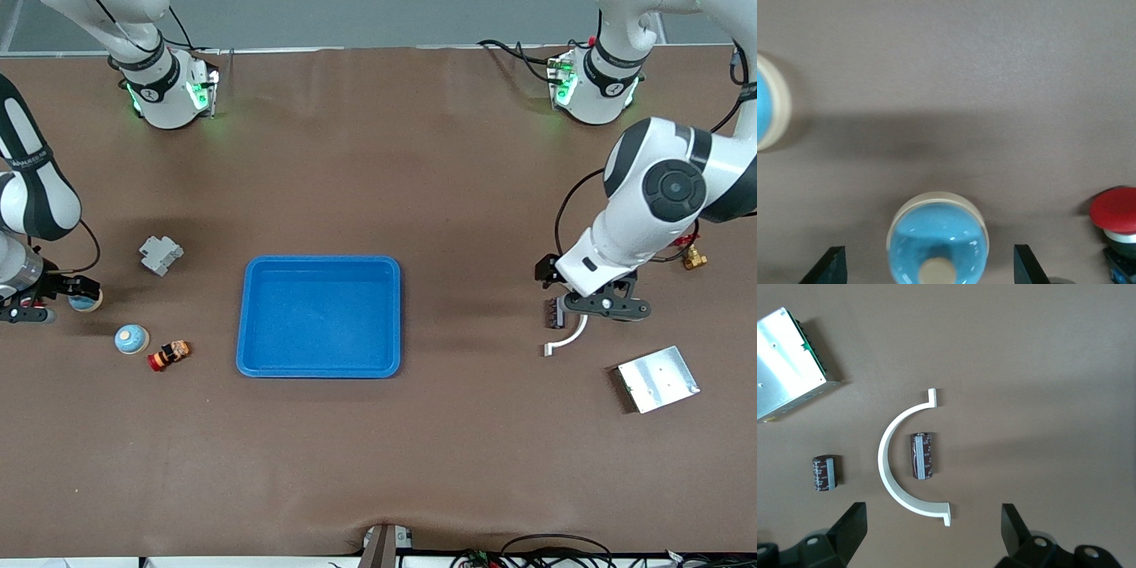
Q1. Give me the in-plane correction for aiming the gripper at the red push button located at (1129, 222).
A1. 0.110m to the right and 0.019m up

